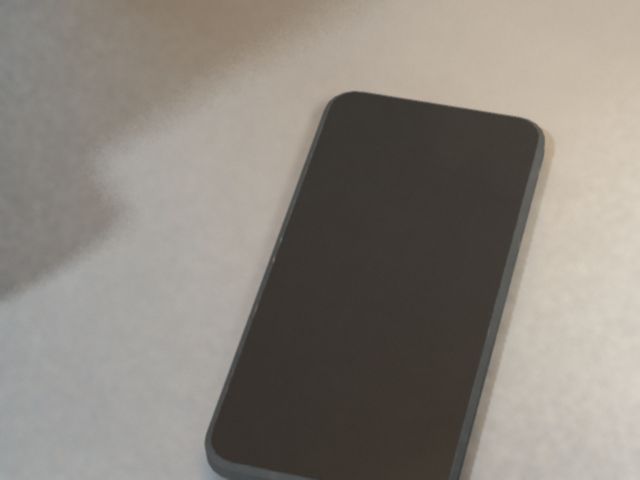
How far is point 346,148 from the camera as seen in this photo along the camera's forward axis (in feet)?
1.96

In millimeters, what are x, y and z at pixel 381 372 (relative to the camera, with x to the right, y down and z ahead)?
(17, 37, 542)

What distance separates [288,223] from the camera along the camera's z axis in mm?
579

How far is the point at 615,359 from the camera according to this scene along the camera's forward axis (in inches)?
21.69

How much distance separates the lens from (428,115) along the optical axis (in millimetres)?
604

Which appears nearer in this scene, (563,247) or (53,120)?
(563,247)

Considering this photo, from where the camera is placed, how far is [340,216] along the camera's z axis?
0.58 metres

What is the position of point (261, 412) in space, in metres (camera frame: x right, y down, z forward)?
(-0.016, 0.048, 0.535)

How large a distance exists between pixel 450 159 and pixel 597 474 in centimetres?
11.6

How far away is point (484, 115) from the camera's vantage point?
1.977 feet

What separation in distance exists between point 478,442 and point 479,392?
0.01 metres

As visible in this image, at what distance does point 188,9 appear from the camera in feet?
2.14

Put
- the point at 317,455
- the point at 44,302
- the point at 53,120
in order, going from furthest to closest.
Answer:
the point at 53,120 → the point at 44,302 → the point at 317,455

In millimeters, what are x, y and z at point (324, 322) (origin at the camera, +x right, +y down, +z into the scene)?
(1, 24, 554)

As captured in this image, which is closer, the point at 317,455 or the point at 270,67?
the point at 317,455

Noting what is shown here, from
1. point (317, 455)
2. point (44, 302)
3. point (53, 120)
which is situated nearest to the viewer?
point (317, 455)

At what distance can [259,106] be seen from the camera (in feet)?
2.04

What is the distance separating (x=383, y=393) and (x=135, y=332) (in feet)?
0.26

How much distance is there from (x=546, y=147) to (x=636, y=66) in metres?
0.05

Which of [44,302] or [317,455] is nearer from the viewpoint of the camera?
[317,455]

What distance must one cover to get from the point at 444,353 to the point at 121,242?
0.361ft

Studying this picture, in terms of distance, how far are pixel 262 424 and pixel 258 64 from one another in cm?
14.9

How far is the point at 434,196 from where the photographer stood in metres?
0.58
